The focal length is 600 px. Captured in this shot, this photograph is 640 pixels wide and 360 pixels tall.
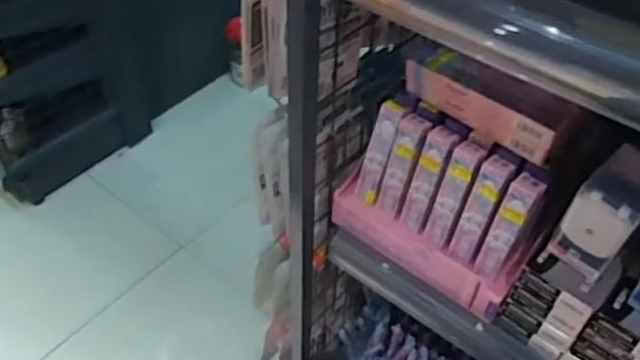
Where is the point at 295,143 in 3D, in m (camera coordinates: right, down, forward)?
(-0.024, -0.036, 0.585)

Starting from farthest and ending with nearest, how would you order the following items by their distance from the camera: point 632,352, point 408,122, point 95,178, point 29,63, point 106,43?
point 95,178
point 106,43
point 29,63
point 408,122
point 632,352

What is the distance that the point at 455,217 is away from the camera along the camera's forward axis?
2.010ft

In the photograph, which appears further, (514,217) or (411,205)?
(411,205)

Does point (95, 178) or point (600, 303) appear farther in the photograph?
point (95, 178)

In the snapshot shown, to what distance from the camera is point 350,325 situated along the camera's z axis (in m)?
0.914

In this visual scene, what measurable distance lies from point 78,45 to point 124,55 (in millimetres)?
170

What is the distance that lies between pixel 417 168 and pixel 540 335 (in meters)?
0.204

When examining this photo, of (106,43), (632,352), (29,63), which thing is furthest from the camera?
(106,43)

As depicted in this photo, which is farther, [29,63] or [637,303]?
[29,63]

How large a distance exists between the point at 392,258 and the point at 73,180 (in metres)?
1.539

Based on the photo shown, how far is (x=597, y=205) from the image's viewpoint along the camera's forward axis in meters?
0.504

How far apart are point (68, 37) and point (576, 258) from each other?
156.6 centimetres

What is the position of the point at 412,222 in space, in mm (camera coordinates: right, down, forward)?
(99, 46, 647)

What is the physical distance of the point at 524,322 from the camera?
1.973 feet

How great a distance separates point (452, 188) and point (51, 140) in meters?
1.492

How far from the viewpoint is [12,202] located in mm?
1845

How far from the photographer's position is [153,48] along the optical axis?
1.966 meters

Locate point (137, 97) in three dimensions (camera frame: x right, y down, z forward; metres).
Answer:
(-0.603, -0.273, 1.982)

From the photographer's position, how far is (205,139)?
2.295m

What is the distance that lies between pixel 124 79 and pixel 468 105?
1.568m

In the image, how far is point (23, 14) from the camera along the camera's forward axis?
5.092 ft

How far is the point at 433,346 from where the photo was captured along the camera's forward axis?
0.837 m
